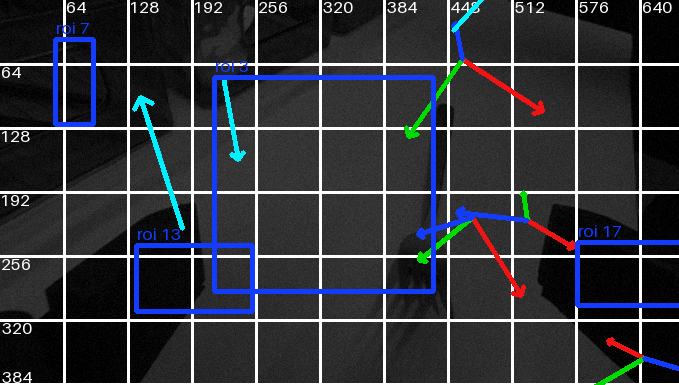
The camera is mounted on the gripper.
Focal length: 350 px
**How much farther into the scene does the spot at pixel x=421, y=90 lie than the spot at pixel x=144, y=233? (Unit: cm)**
The gap is 21.3 centimeters.

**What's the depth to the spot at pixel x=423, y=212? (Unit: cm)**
About 18.8 centimeters.

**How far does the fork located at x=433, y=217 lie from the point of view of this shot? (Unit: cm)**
The fork located at x=433, y=217 sits about 18.4 centimeters away.

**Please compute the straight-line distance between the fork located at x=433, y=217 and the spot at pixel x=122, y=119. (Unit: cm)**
About 17.0 centimeters.

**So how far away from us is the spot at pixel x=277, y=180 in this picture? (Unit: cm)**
Somewhere near 19.1 centimeters.

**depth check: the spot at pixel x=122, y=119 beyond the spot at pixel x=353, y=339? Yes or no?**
yes

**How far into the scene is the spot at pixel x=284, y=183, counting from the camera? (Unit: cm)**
I'd say 19.0 centimeters.

